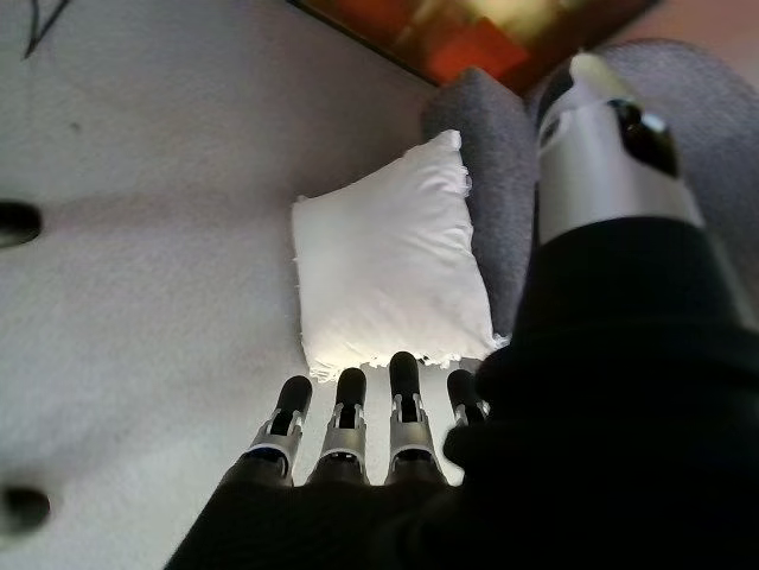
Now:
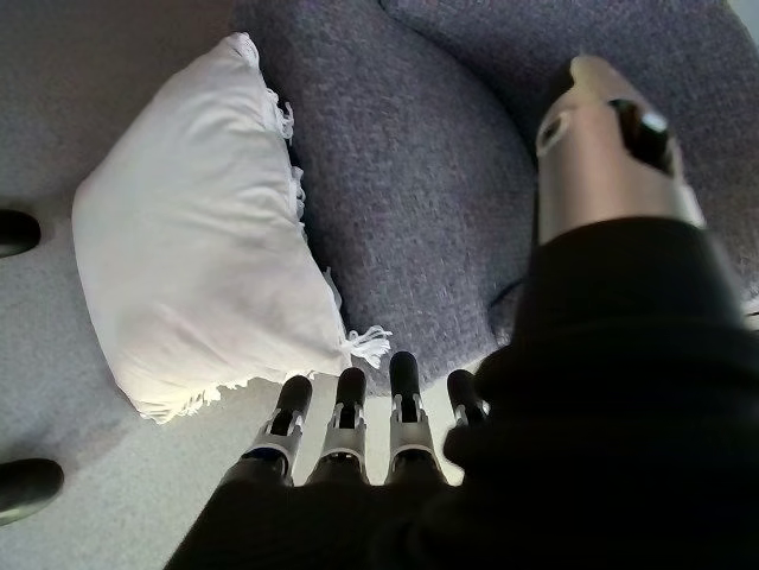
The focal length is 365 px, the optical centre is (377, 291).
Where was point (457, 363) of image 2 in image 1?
hidden
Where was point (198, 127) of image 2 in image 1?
[422, 185]
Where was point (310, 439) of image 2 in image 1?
hidden
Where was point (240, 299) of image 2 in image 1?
[434, 298]
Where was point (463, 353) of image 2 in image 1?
hidden
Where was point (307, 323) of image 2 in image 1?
[476, 322]
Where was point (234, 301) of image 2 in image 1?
[430, 298]
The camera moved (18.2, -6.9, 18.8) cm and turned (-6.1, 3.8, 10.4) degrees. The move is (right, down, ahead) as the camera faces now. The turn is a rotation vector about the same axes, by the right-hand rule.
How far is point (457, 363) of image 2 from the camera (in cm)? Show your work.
Match in image 1: hidden, so can't triangulate
Estimated depth ~ 45.8 cm
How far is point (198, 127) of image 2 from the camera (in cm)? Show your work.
Match in image 1: (422, 185)
Lens distortion: small
Corrected for the turn = (422, 185) rotated by (6.1, -3.8, -10.4) degrees = (375, 138)
Disparity in x = 375 - 198 = 177 px
Pixels from centre = 375 - 377 = -2 px
Depth = (focal length * move right - pixels from centre * move ahead) / disparity = (365 * 18.2 - (-2) * 18.8) / 177 = (6643 - (-37.6)) / 177 = 6680.6 / 177 = 37.7 cm
